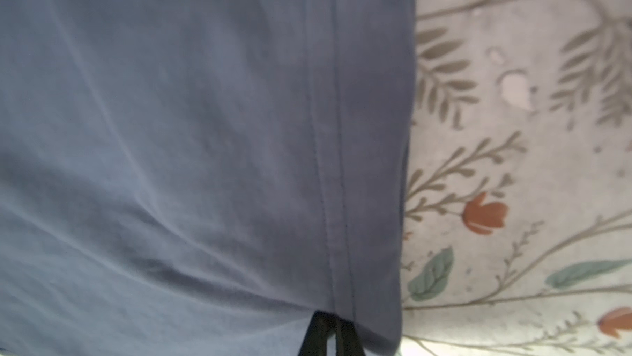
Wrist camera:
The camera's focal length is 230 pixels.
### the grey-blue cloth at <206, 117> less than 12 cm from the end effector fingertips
Yes.

